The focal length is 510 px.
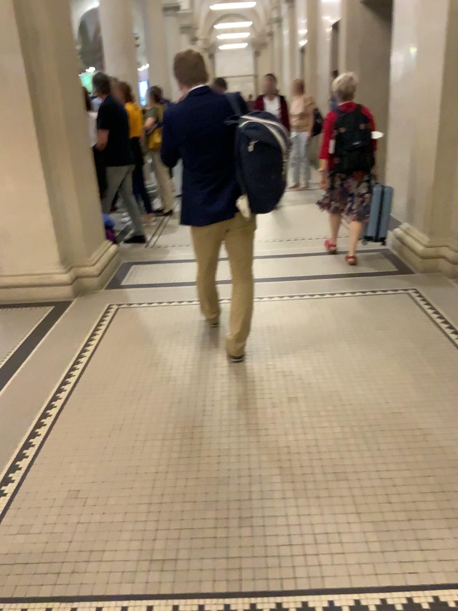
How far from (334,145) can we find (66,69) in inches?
87.9

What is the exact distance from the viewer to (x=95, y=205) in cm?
471

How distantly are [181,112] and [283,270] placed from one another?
210 centimetres

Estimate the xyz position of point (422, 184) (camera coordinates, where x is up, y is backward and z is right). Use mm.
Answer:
(1020, -4324, 1636)

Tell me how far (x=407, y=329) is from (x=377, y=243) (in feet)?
5.49

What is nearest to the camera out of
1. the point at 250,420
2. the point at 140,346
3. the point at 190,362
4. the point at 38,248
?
the point at 250,420

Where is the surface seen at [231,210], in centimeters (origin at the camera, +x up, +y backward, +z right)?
(52, -283, 1)

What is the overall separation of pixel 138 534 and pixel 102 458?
0.50 m

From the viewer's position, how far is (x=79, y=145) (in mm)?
4336

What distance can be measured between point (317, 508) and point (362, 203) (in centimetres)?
318

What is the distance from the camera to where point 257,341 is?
3258 millimetres

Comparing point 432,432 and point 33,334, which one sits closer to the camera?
point 432,432

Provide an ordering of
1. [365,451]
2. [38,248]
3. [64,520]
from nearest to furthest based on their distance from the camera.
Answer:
[64,520] < [365,451] < [38,248]

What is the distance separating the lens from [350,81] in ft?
14.1

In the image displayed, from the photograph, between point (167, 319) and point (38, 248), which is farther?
point (38, 248)

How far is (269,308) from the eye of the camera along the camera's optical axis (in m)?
3.77

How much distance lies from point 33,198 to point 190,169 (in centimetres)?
187

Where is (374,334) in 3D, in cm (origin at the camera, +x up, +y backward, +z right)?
(-20, -327, 93)

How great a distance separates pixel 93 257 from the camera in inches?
179

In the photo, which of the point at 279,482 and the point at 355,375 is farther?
the point at 355,375

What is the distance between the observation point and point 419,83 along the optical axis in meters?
4.13

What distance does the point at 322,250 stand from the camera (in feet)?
16.4

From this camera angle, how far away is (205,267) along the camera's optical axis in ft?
10.2
